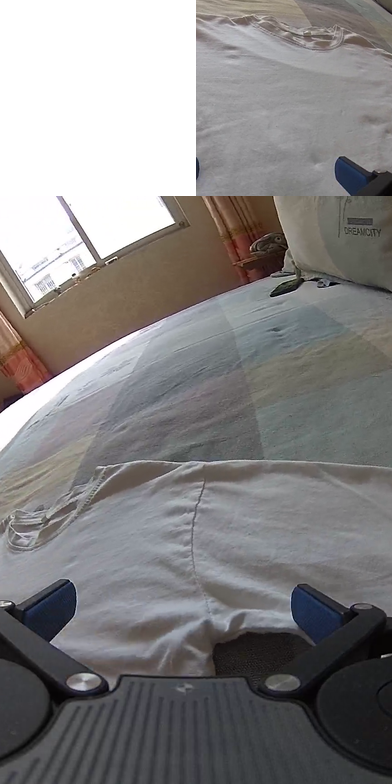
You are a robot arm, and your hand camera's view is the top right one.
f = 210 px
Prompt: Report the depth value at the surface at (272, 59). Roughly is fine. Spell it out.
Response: twenty-nine centimetres

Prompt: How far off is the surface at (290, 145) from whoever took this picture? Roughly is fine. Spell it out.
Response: twenty centimetres

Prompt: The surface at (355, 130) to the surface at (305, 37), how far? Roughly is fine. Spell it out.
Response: twenty centimetres

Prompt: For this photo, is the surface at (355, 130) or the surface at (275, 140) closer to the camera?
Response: the surface at (275, 140)

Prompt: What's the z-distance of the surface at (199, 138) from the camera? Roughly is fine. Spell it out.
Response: seventeen centimetres

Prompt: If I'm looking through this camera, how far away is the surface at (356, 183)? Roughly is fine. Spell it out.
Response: eleven centimetres

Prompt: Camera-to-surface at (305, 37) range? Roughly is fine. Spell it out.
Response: thirty-seven centimetres

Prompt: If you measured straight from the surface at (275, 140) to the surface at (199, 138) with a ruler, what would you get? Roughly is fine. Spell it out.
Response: seven centimetres

